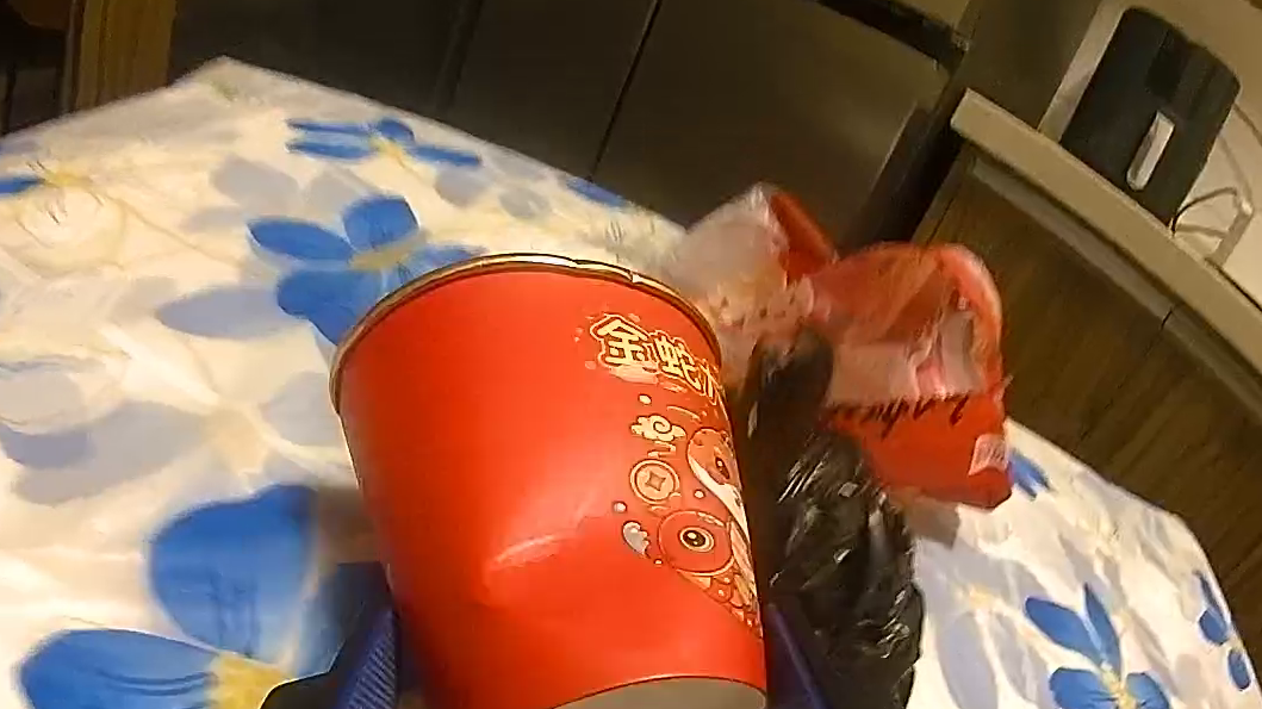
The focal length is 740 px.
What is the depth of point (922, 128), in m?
0.695
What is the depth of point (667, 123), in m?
0.853
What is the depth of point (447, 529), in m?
0.106
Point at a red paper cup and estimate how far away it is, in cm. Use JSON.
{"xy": [535, 424], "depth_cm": 11.0}
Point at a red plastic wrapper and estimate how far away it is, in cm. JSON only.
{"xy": [913, 316], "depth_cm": 21.7}
